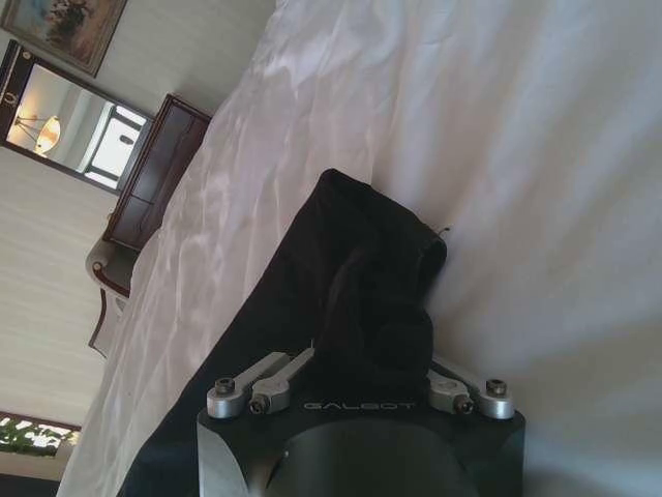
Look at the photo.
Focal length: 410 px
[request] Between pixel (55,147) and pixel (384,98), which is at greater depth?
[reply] pixel (55,147)
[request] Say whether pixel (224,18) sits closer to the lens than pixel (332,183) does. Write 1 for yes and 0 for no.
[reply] 0
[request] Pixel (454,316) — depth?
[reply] around 16.5 cm
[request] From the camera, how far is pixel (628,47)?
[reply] around 13.1 cm
